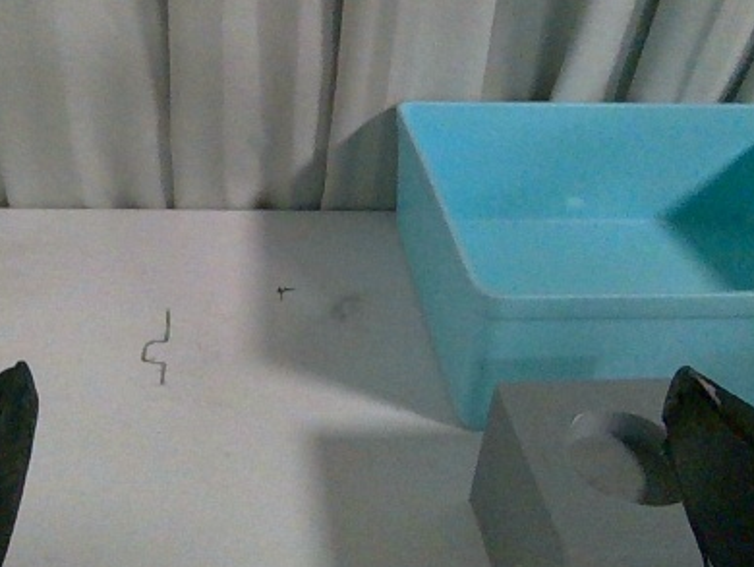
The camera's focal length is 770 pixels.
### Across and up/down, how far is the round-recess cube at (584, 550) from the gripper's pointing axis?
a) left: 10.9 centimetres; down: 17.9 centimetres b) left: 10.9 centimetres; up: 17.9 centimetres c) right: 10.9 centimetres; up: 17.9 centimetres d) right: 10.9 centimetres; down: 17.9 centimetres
d

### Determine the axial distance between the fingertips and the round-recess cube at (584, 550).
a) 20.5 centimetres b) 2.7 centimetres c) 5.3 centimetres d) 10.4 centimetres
d

